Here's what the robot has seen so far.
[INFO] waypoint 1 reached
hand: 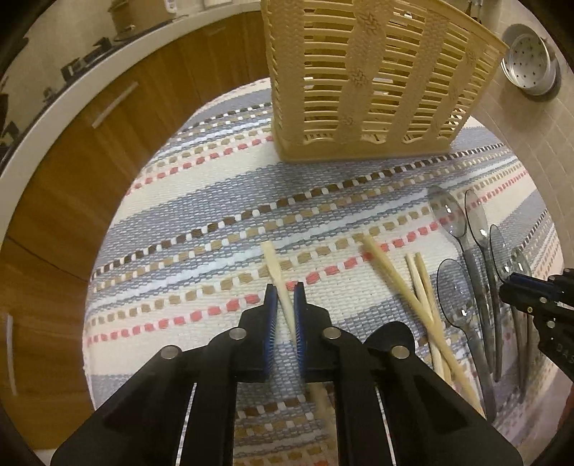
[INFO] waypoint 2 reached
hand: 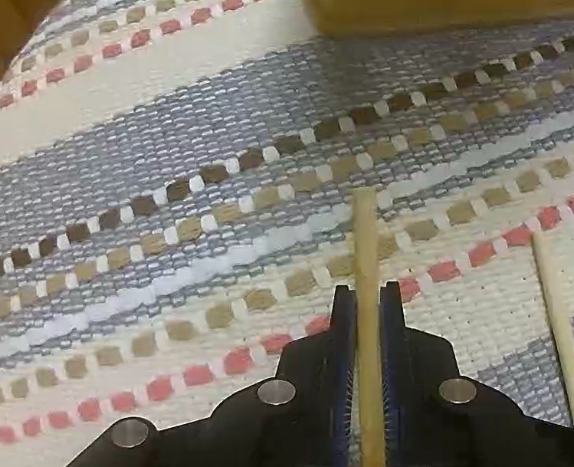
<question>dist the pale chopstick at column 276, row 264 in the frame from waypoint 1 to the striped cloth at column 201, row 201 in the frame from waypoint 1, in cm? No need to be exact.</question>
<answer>8</answer>
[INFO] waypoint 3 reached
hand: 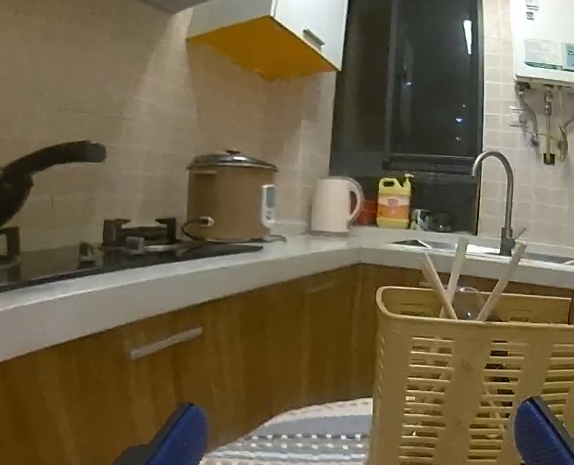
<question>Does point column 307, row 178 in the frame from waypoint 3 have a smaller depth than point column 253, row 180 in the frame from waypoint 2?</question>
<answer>No</answer>
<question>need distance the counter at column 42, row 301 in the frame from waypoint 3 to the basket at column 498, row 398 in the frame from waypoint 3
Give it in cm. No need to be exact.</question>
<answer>41</answer>
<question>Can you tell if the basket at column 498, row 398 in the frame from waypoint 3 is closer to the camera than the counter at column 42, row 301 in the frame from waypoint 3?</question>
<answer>Yes</answer>
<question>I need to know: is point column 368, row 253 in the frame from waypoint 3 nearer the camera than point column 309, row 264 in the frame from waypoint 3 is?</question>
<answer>No</answer>
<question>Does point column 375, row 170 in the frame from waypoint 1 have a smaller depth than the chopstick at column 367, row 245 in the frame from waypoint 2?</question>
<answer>No</answer>
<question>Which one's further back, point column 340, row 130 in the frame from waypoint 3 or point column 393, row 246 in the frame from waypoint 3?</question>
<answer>point column 340, row 130 in the frame from waypoint 3</answer>
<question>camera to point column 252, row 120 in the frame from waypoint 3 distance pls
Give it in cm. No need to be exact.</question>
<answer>162</answer>
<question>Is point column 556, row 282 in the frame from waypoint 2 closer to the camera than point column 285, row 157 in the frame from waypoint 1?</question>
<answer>Yes</answer>
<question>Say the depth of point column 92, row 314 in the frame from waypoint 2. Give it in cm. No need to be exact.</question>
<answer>14</answer>
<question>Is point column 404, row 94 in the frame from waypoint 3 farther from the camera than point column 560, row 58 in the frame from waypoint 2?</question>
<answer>Yes</answer>
